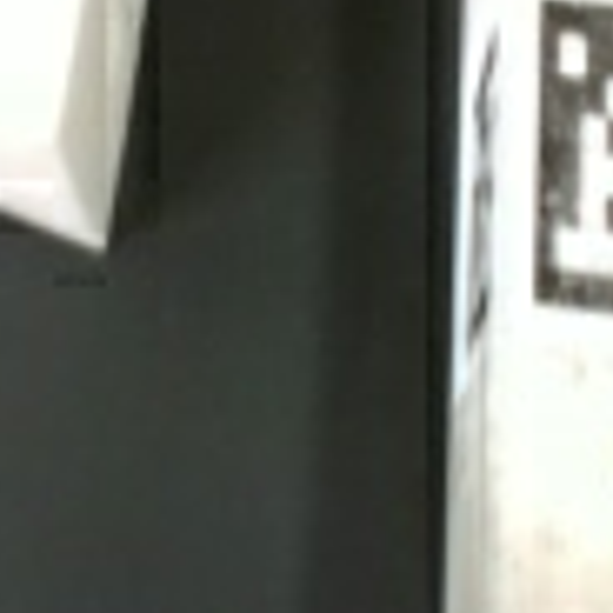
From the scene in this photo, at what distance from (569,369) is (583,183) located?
12 mm

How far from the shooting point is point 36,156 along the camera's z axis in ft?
0.395

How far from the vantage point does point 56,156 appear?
0.389ft

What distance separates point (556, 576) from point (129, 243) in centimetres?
6.5

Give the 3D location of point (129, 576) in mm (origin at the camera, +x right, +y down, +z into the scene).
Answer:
(-23, 20, 138)

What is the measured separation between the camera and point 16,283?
14.3 centimetres

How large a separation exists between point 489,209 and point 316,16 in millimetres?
41

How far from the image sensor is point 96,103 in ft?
0.426

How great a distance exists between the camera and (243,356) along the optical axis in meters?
0.142

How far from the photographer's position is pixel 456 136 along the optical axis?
0.147 meters

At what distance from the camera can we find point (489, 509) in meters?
0.108

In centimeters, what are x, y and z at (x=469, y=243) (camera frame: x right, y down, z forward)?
(2.0, -0.4, 13.2)

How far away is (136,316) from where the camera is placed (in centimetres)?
14.3

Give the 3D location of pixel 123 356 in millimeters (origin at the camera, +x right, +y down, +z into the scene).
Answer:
(-25, 4, 142)

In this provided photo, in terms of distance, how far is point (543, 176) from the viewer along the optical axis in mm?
113

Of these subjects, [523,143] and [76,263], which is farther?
[76,263]

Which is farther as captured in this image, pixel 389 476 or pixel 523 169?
pixel 389 476

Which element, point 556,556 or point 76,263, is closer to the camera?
point 556,556

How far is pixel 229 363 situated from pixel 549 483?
0.049 m

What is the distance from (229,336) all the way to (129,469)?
0.66 inches

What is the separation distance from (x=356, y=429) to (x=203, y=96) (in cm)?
3.4
